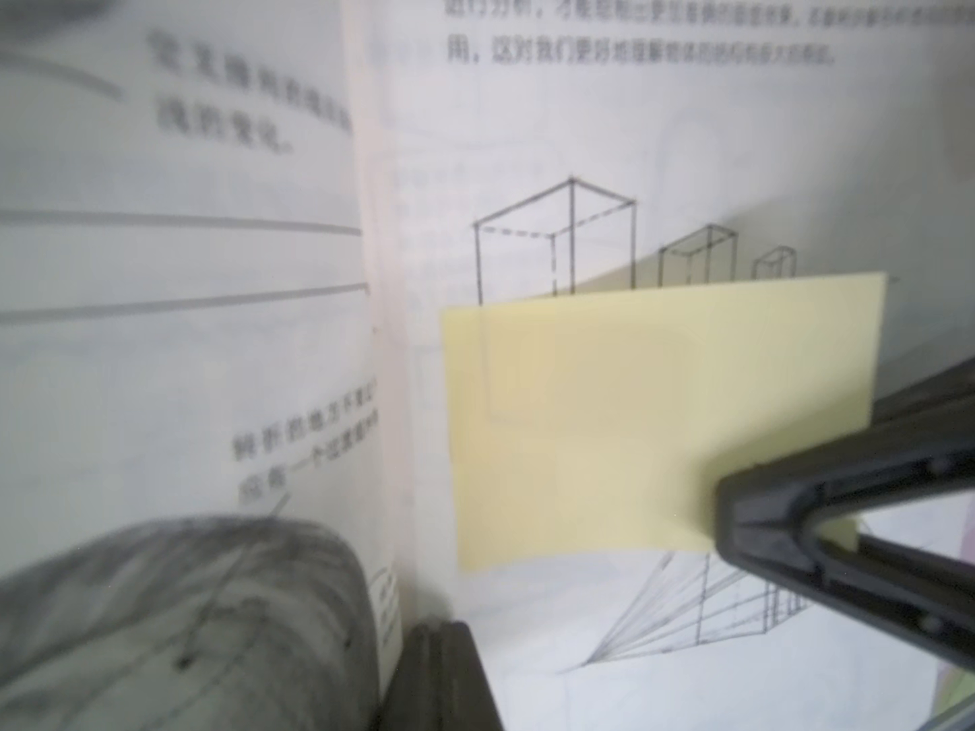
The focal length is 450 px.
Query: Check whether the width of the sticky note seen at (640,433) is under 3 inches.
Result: yep
